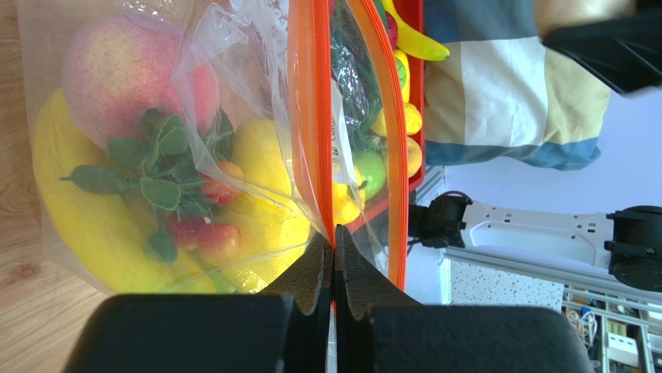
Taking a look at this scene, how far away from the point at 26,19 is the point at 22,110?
5.7 cm

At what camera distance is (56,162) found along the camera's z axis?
0.22 metres

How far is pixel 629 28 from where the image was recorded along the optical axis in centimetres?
20.3

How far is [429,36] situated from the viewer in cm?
58.6

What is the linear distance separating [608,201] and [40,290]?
0.91 meters

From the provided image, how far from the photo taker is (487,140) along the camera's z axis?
0.63 meters

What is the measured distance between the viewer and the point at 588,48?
22.1 cm

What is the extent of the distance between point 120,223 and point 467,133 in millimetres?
586

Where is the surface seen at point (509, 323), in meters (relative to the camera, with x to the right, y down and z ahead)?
(0.017, 0.013, 0.032)

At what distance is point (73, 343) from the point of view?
253mm

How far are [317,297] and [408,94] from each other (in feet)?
1.61

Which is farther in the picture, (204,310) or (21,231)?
(21,231)

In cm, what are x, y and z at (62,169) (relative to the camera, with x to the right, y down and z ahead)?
(-18.2, -1.3, 22.1)

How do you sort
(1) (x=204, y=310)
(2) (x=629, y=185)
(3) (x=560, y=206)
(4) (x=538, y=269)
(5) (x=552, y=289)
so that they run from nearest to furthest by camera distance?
(1) (x=204, y=310) < (2) (x=629, y=185) < (3) (x=560, y=206) < (4) (x=538, y=269) < (5) (x=552, y=289)

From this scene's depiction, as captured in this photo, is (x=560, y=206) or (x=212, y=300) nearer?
(x=212, y=300)

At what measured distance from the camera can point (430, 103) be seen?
649 millimetres

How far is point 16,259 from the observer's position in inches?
8.73

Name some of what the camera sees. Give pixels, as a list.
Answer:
- orange zipper [301, 116]
